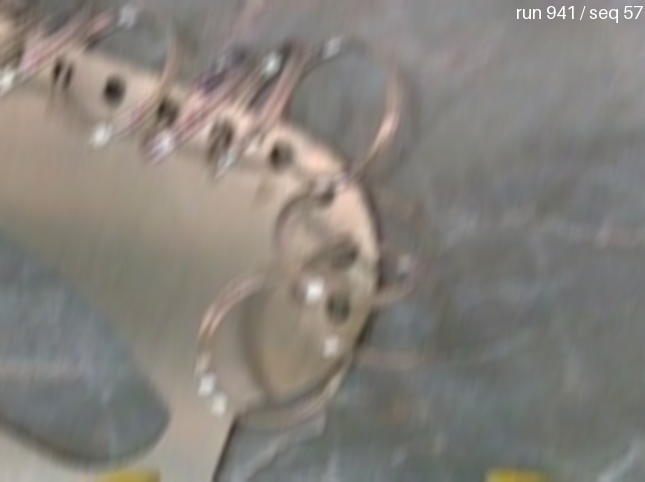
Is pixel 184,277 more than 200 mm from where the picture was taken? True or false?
false
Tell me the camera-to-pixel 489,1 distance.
Close to 132 mm.
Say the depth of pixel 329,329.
That's 140 mm.
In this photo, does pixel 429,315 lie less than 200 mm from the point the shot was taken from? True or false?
true
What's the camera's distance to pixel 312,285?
141 mm, roughly.
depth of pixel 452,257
It's 135 mm away.
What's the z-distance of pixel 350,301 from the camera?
About 139 mm from the camera.
